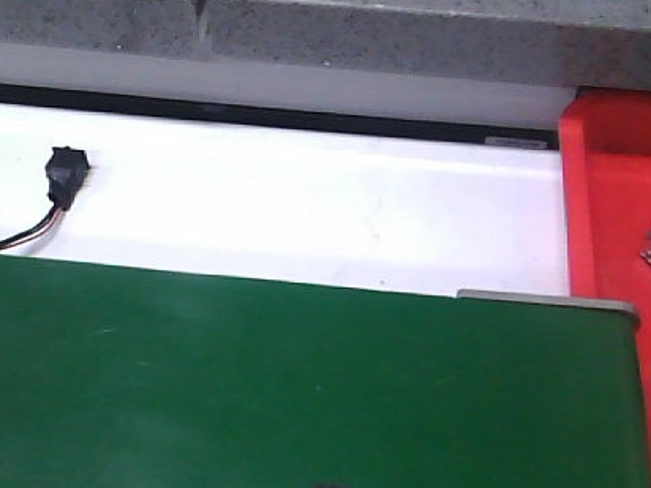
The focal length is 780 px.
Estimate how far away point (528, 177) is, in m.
0.474
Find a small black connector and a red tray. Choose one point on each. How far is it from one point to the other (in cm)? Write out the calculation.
Small black connector: pixel (65, 168), depth ≈ 47.0 cm
Red tray: pixel (631, 144), depth ≈ 46.9 cm
Gap in the image plane ≈ 33.9 cm
Depth gap = 47.0 - 46.9 = 0.1 cm
Distance = √(gap in the image plane² + depth gap²) = √(33.9² + 0.1²) = 33.9 cm
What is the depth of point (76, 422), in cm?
31.3
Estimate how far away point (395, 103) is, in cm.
48.5
